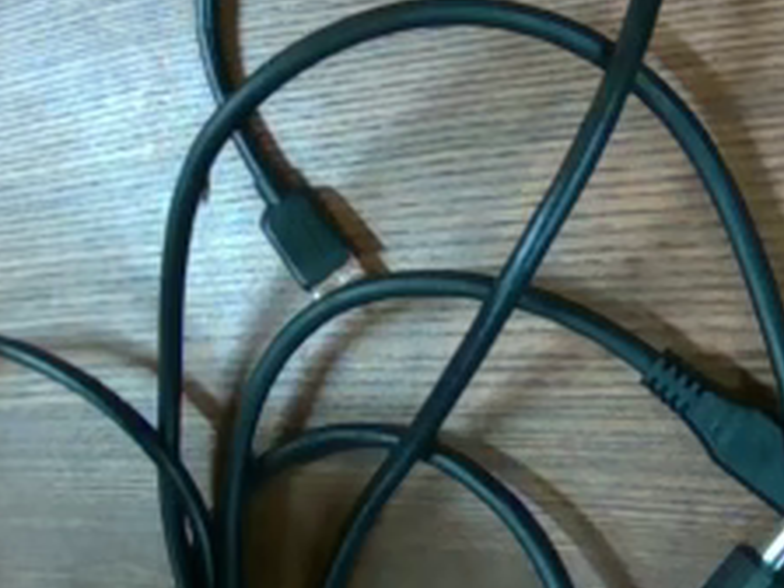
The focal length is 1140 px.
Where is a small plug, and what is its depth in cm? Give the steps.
Position in the image: (306, 236)
Edge pixels: (280, 200), (331, 276)
Size in pixels = √((331 - 280)² + (276 - 200)²) = 92 px
Physical size ≈ 2.0 cm
Depth = focal length · physical size / size in pixels = 1140 · 2.0 / 92 = 24.8 cm
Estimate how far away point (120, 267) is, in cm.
28.8
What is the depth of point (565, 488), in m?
0.241
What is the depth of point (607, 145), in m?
0.230
